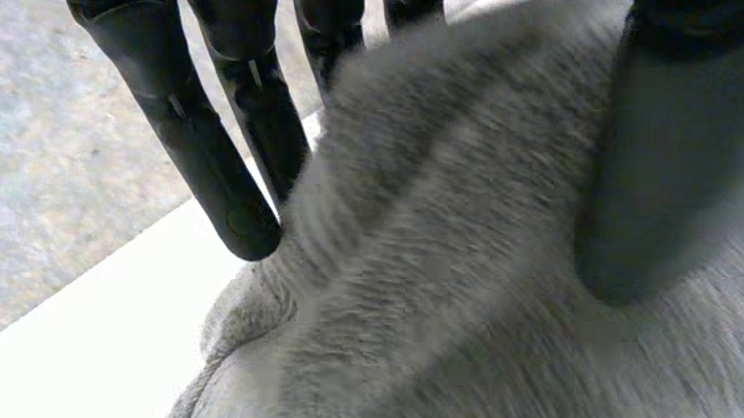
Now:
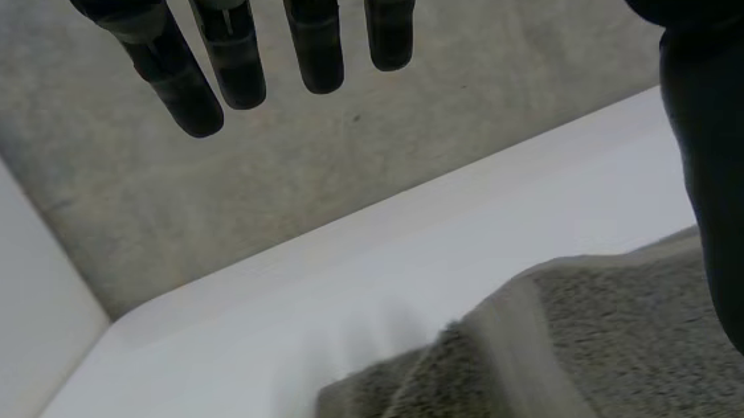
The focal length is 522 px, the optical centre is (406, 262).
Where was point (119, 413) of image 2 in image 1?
out of view
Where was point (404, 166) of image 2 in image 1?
[163, 187]
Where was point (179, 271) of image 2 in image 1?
out of view
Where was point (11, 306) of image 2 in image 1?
out of view
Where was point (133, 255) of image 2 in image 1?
out of view
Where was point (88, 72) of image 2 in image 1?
out of view
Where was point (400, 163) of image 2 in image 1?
[158, 186]
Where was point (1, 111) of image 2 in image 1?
out of view
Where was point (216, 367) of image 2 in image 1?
out of view
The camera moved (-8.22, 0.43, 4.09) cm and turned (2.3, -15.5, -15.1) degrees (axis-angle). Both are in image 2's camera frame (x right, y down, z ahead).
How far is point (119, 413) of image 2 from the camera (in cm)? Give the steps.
Match in image 1: out of view, so can't triangulate
Estimated depth ~ 37.5 cm
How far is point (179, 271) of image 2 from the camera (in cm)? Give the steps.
Match in image 1: out of view, so can't triangulate
Estimated depth ~ 61.0 cm
